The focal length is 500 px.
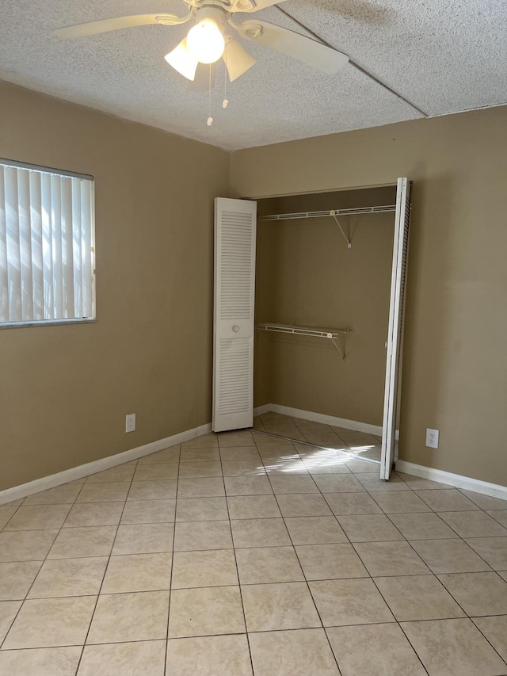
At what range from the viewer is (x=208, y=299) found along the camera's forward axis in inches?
163

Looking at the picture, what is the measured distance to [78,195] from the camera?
10.2 feet

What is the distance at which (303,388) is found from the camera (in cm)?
478

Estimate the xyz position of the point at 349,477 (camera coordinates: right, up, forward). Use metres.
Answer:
(0.65, -0.95, 3.40)

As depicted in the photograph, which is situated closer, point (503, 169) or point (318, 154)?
point (503, 169)

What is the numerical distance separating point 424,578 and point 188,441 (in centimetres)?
220

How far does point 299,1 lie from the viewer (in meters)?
1.80

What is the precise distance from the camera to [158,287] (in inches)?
145

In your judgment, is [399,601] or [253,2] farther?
[399,601]

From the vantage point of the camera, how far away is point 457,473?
10.7 feet

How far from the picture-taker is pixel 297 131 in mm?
3568

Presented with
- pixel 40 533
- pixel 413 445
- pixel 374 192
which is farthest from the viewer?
pixel 374 192

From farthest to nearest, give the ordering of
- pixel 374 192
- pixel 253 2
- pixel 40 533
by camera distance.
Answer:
1. pixel 374 192
2. pixel 40 533
3. pixel 253 2

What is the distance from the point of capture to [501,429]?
3.09 metres

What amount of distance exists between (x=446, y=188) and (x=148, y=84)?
1.90m

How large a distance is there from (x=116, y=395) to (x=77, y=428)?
0.36 meters

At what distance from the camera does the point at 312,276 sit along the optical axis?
4629mm

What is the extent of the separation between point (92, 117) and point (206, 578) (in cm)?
271

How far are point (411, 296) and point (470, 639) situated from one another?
2065 mm

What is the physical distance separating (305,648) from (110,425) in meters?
2.06

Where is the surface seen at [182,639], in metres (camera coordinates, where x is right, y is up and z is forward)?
(-0.26, -1.12, 1.86)

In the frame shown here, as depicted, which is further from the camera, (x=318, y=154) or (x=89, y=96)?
(x=318, y=154)

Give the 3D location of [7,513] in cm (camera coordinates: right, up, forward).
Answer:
(-136, -97, 276)
